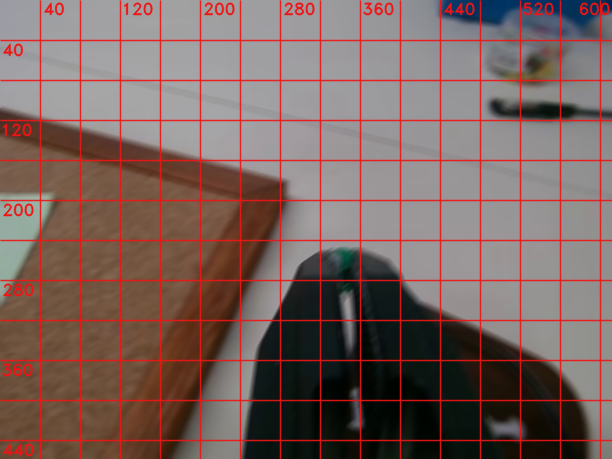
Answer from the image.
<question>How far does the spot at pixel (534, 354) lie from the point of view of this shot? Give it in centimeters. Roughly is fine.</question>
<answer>The distance from the camera to the spot at pixel (534, 354) is 17 cm.</answer>
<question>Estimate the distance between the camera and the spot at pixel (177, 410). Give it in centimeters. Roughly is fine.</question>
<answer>Looking through the camera, the spot at pixel (177, 410) is about 13 cm away.</answer>
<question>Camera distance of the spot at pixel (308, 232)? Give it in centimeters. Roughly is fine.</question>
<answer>In this image, the depth of the spot at pixel (308, 232) is roughly 20 cm.</answer>
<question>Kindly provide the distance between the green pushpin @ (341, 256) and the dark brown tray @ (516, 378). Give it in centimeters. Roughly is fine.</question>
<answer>Measured in 3D, the distance from the green pushpin @ (341, 256) to the dark brown tray @ (516, 378) is 10 cm.</answer>
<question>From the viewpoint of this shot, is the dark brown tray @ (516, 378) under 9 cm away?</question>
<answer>no</answer>
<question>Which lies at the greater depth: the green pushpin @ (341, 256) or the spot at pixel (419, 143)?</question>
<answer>Given the green pushpin @ (341, 256) and the spot at pixel (419, 143), the farther one from the lens is the spot at pixel (419, 143).</answer>
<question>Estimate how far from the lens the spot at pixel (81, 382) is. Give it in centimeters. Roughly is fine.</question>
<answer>From where the picture was taken, the spot at pixel (81, 382) is about 14 cm away.</answer>
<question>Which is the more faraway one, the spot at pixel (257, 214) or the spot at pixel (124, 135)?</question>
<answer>Of the spot at pixel (257, 214) and the spot at pixel (124, 135), the more distant from the viewpoint is the spot at pixel (124, 135).</answer>
